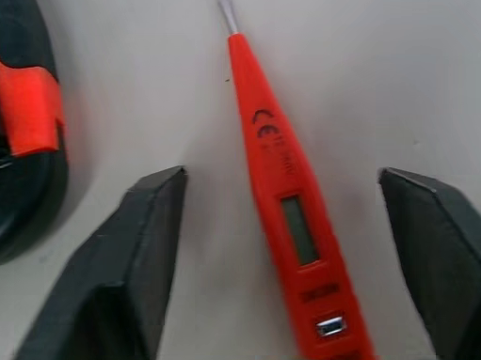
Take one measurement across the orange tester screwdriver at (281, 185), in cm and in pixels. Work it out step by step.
Physical size ≈ 1.7 cm
Edge pixels: (253, 195), (314, 175)
Size in pixels = √((314 - 253)² + (195 - 175)²) = 64 px
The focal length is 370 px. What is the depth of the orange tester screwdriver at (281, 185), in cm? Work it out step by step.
Distance from the camera = focal length × physical size / size in pixels = 370 × 1.7 / 64 = 9.8 cm
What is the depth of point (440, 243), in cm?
7.1
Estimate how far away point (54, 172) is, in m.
0.10
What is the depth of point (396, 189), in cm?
9.4
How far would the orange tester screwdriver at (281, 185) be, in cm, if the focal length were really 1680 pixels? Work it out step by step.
Distance from the camera = focal length × physical size / size in pixels = 1680 × 1.7 / 64 = 44.6 cm
